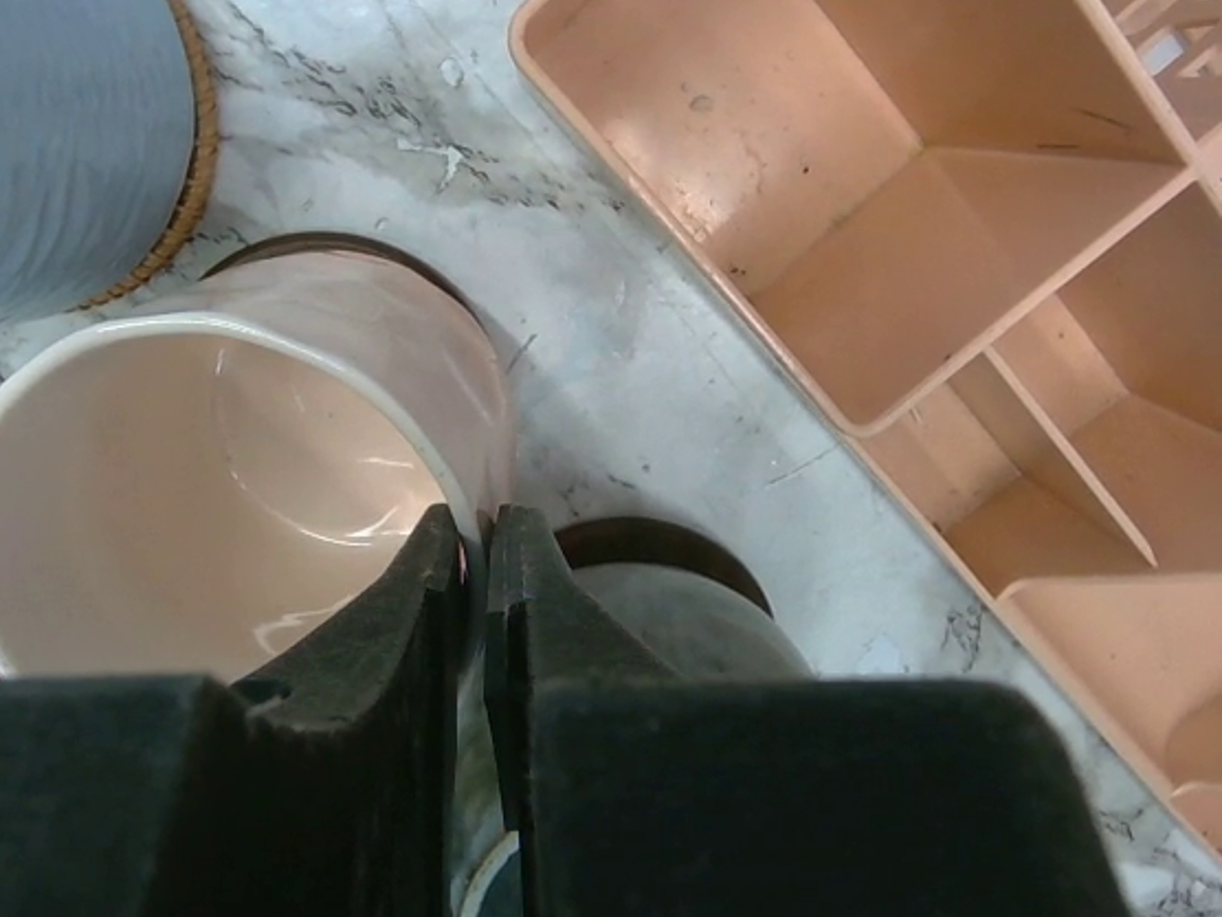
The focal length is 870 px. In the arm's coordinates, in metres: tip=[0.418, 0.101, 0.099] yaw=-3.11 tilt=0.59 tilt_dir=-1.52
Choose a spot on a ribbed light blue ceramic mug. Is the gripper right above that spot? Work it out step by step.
Ribbed light blue ceramic mug: pixel (7, 113)
Going straight down, the gripper lands at: (491, 423)
Offset right in the picture ≈ -0.073 m
Offset up in the picture ≈ 0.066 m
Picture right, in the arm's axes = (cos(yaw), sin(yaw)) = (cos(-3.11), sin(-3.11)) = (-1.000, -0.032)
Picture up, in the arm's axes = (-sin(yaw), cos(yaw)) = (0.032, -1.000)
Move = offset right · picture right + offset up · picture up = -0.073 · (-1.000, -0.032) + 0.066 · (0.032, -1.000) = (0.075, -0.064) m
New position = tip + move = (0.418, 0.101) + (0.075, -0.064) = (0.493, 0.037) m
Distance to move = √(0.075² + (-0.064)²) = 0.099 m
Lined up (within 0.02 m)? 0.099 ≥ 0.02, so no
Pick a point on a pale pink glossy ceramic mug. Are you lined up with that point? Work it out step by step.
Pale pink glossy ceramic mug: pixel (183, 487)
Going straight down, the gripper lands at: (491, 423)
Offset right in the picture ≈ -0.067 m
Offset up in the picture ≈ -0.010 m
Picture right, in the arm's axes = (cos(yaw), sin(yaw)) = (cos(-3.11), sin(-3.11)) = (-1.000, -0.032)
Picture up, in the arm's axes = (-sin(yaw), cos(yaw)) = (0.032, -1.000)
Move = offset right · picture right + offset up · picture up = -0.067 · (-1.000, -0.032) + (-0.010) · (0.032, -1.000) = (0.067, 0.012) m
New position = tip + move = (0.418, 0.101) + (0.067, 0.012) = (0.485, 0.113) m
Distance to move = √(0.067² + 0.012²) = 0.068 m
Lined up (within 0.02 m)? 0.068 ≥ 0.02, so no
